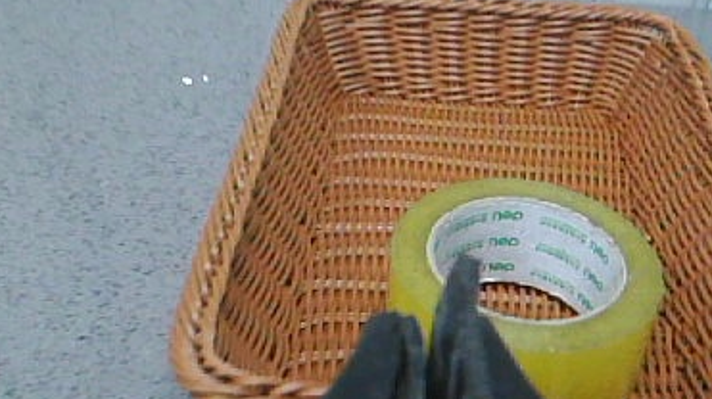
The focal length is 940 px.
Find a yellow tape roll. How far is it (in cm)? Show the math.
Location: (538, 234)
Opposite edges: (407, 211), (647, 340)
Span in pixels = √((647 − 407)² + (340 − 211)²) = 272 px
Real span ≈ 11.1 cm
Depth = focal length × real span / span in pixels = 940 × 11.1 / 272 = 38.4 cm
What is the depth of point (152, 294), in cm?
43.6
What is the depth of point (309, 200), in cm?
47.8
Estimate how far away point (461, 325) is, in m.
0.112
